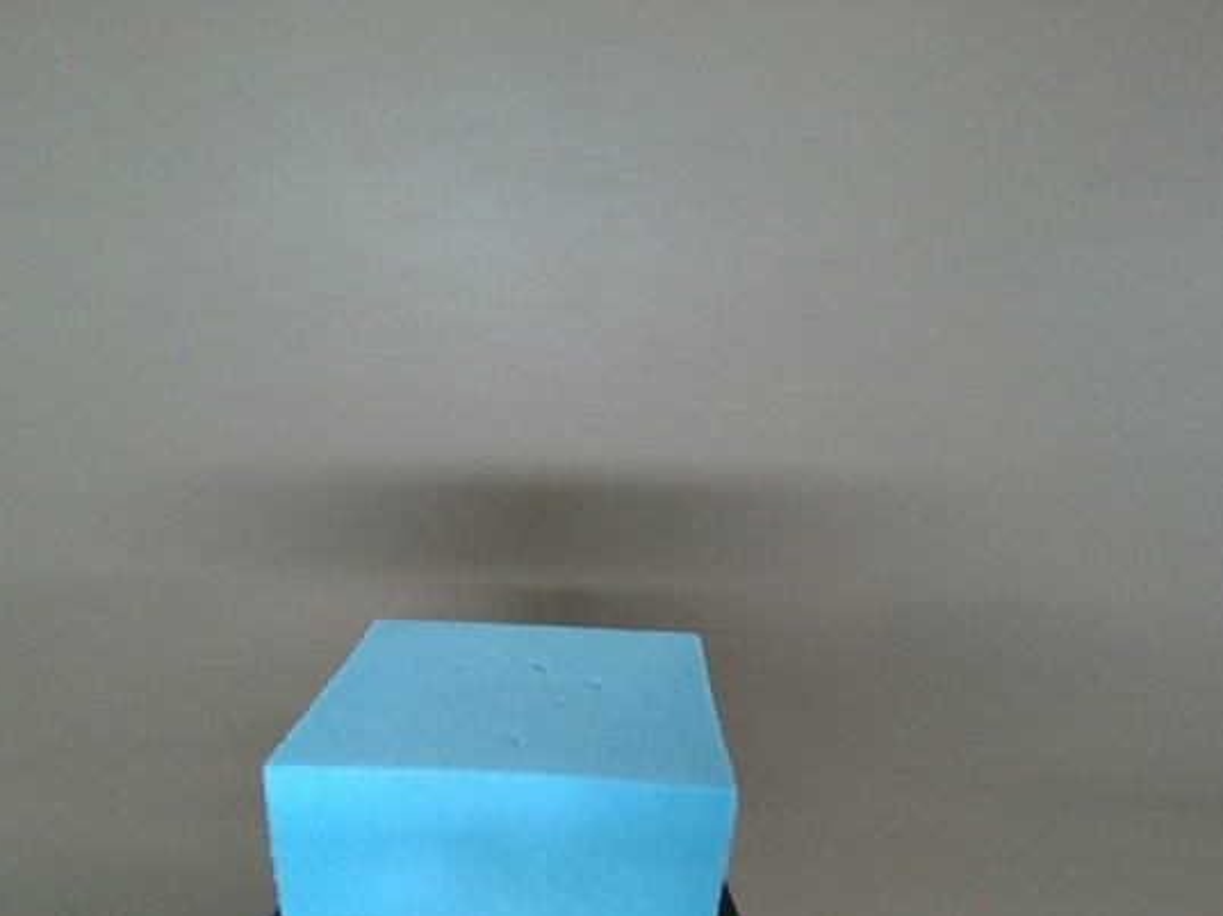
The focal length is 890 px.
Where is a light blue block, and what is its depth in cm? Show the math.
Position in the image: (502, 803)
Edge pixels: (274, 857), (727, 857)
Span in the image = 727 - 274 = 453 px
Actual span ≈ 5.9 cm
Depth = focal length × actual span / span in the image = 890 × 5.9 / 453 = 11.6 cm
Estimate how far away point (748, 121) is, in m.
0.247
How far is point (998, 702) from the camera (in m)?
0.293
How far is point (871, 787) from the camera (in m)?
0.299
